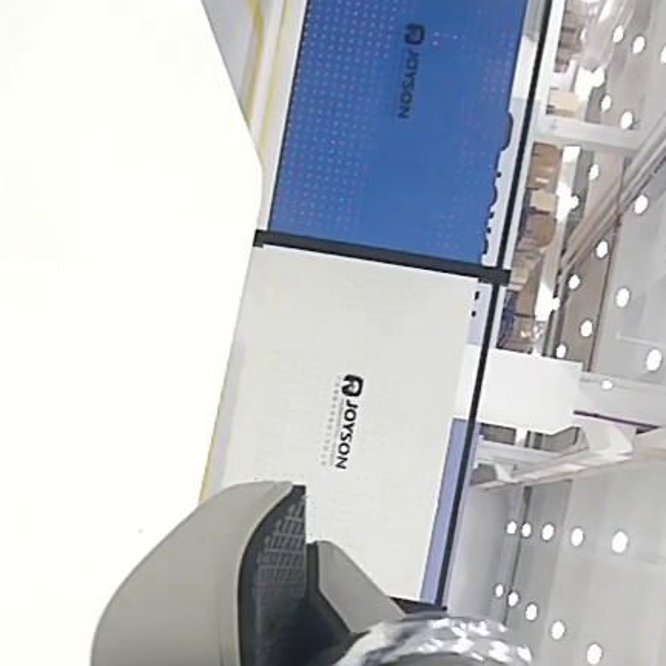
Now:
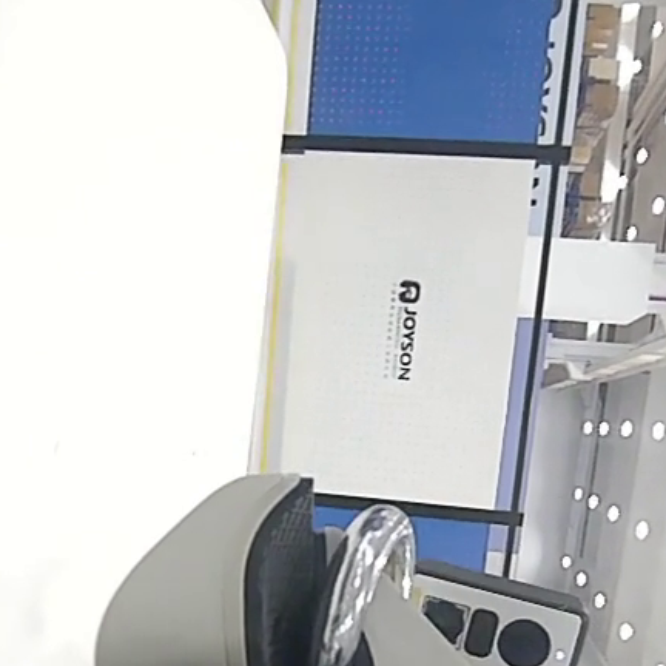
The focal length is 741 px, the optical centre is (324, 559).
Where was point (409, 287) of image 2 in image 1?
[352, 381]
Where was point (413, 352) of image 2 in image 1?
[352, 443]
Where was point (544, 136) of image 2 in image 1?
[487, 256]
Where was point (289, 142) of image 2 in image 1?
[257, 237]
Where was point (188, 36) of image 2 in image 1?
[182, 154]
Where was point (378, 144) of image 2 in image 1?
[334, 246]
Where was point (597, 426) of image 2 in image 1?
[520, 527]
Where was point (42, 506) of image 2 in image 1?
out of view
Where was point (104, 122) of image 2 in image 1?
[100, 227]
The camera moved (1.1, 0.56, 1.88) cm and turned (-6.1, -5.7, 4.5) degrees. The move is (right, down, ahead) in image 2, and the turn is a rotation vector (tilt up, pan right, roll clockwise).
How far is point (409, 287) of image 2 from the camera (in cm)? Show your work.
In image 1: (352, 381)
Lens distortion: small
Without the rotation = (352, 381) rotated by (6.1, 5.7, -4.5) degrees = (411, 289)
Shift in x = 411 - 409 = 2 px, too small to triangulate
Estimated depth: about 302.5 cm
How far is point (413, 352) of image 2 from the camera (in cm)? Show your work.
In image 1: (352, 443)
Lens distortion: small
Without the rotation = (352, 443) rotated by (6.1, 5.7, -4.5) degrees = (415, 354)
Shift in x = 415 - 413 = 2 px, too small to triangulate
Estimated depth: about 307.1 cm
